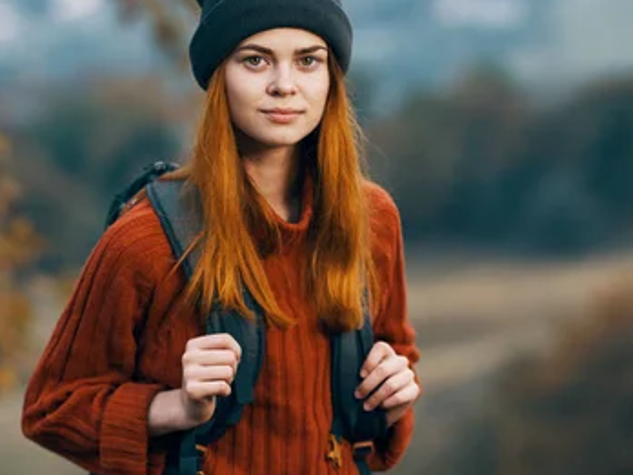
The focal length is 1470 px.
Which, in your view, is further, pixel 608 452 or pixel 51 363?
pixel 608 452

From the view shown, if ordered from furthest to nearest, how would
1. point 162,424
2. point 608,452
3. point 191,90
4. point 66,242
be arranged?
point 66,242 → point 608,452 → point 191,90 → point 162,424

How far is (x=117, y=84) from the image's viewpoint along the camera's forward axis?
13.6 metres

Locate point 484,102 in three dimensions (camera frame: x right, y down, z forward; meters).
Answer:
(1.56, -1.24, 13.54)

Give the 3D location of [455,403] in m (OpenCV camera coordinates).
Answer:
(1.01, 1.21, 10.71)

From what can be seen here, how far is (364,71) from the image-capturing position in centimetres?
1240

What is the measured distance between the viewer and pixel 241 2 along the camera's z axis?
2.15m

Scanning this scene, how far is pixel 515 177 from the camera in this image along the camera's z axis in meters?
13.2

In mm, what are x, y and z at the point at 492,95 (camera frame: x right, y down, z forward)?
(1627, -1316, 13581)

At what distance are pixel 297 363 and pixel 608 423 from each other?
788 cm

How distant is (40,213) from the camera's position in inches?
496

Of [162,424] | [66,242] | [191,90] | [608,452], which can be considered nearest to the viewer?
[162,424]

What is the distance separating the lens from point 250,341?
215cm

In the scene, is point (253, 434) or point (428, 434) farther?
point (428, 434)

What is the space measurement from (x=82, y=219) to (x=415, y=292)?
2.96 meters

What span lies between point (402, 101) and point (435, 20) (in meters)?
0.77

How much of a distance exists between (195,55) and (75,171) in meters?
11.2

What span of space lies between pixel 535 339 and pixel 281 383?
9.02 m

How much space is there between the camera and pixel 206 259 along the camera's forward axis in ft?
6.99

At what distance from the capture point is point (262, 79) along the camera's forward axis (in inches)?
86.2

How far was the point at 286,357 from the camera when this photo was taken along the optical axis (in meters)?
2.20

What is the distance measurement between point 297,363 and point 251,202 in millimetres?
253

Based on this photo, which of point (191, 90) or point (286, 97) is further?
point (191, 90)
